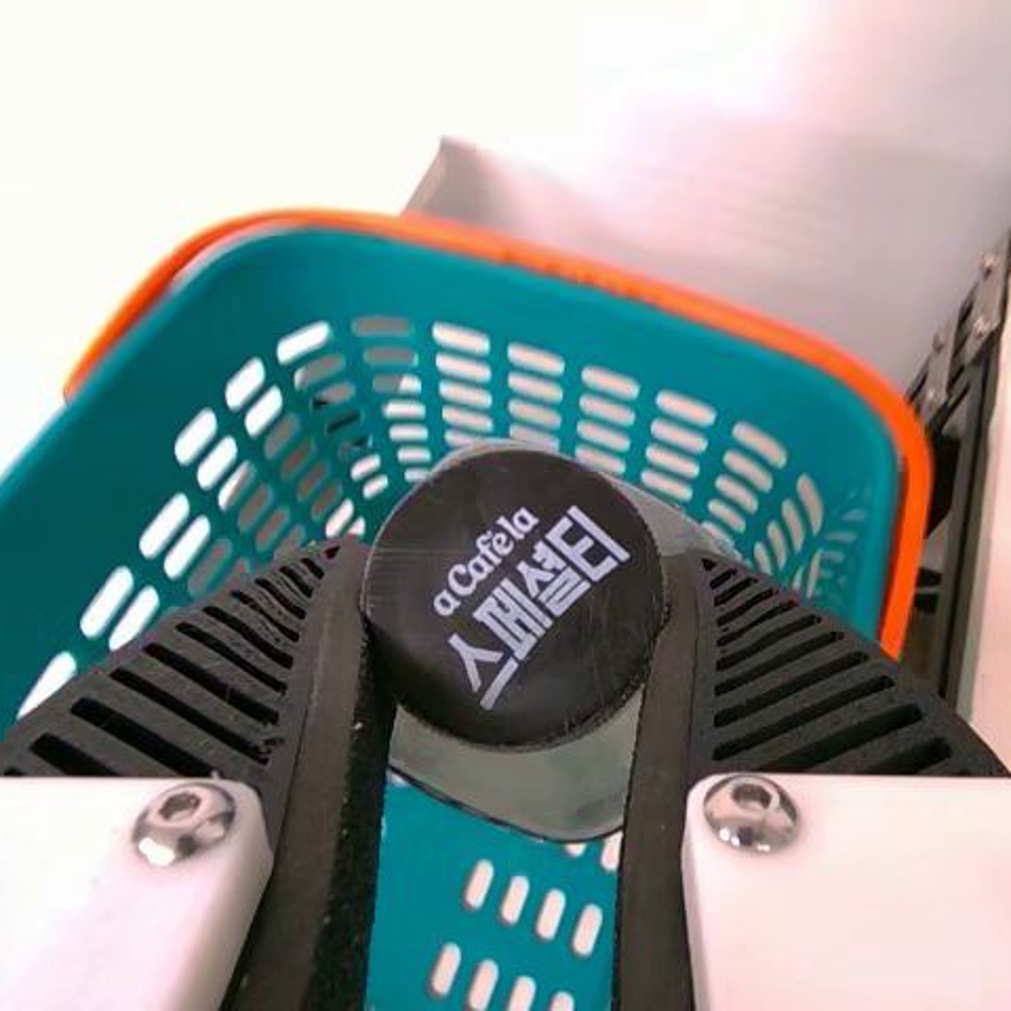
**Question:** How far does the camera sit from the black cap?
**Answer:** 10.4 centimeters

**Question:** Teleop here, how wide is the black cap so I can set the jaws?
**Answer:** 3.8 centimeters

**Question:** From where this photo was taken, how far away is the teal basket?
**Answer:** 35.7 centimeters

